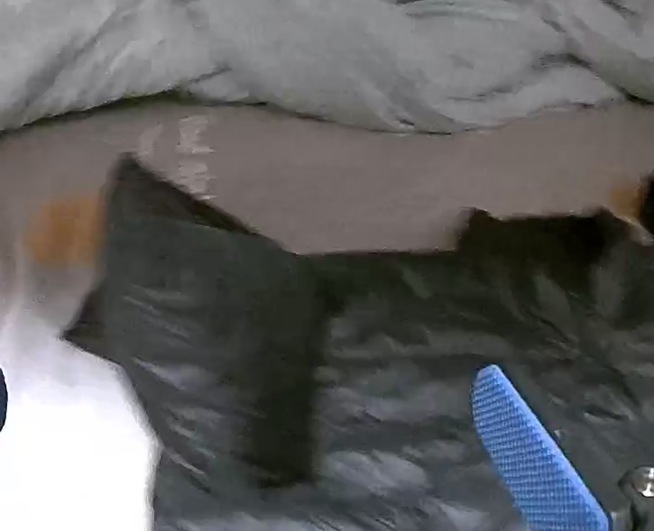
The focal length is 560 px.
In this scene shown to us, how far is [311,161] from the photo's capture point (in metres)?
0.585

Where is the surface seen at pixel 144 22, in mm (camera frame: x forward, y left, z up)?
(578, 208, 284)

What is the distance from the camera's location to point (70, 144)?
0.589m

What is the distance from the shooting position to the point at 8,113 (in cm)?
52.6

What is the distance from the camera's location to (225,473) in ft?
0.804

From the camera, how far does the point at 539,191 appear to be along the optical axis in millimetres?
554

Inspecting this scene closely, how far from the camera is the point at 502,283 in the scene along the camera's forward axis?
380mm

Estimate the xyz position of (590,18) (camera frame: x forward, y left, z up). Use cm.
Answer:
(68.1, -39.6, 33.6)

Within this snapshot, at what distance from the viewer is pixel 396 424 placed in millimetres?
284

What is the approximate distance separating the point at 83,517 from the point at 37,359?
0.126 metres

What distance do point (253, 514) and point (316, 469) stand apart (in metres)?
0.039

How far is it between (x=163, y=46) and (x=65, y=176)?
0.200 m

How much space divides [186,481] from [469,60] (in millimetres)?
586

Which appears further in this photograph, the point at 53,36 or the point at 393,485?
the point at 53,36

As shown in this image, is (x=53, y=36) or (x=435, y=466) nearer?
(x=435, y=466)

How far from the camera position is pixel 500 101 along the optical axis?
0.673 meters

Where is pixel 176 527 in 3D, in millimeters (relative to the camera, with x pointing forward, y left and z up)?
(234, 65, -125)

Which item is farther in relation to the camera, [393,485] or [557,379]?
[557,379]

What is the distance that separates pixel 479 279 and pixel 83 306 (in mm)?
282

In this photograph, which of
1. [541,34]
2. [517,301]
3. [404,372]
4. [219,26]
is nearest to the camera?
[404,372]

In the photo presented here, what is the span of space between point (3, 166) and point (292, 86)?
35.2 cm

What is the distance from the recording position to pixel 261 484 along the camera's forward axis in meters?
0.250

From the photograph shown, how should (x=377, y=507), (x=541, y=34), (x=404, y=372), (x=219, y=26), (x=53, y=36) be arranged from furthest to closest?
(x=541, y=34) > (x=219, y=26) > (x=53, y=36) > (x=404, y=372) > (x=377, y=507)
